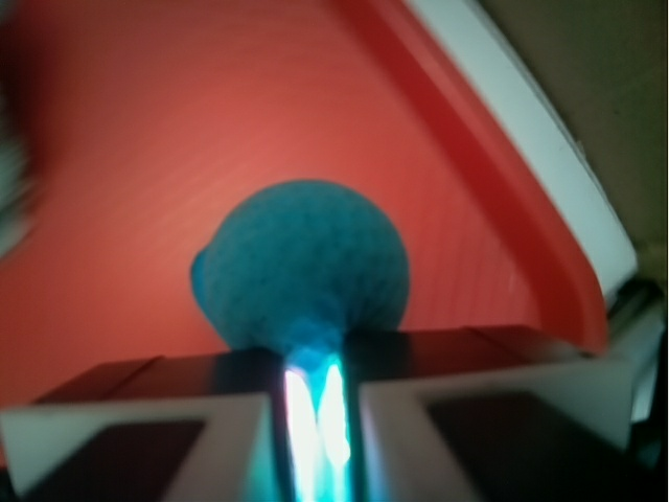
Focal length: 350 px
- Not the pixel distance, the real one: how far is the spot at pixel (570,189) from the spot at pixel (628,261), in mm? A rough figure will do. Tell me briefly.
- About 51 millimetres.
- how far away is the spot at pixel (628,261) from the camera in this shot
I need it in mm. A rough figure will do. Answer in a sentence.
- The depth is 161 millimetres.
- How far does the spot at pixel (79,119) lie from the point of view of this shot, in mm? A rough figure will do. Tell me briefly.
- 138 millimetres.
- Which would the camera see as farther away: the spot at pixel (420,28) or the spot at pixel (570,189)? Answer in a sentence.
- The spot at pixel (570,189) lies farther out.
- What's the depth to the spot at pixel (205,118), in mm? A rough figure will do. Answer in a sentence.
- Its depth is about 144 millimetres.
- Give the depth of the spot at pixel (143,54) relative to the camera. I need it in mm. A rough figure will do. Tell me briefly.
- Around 141 millimetres.
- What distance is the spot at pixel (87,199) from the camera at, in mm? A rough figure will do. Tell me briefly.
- 139 millimetres.
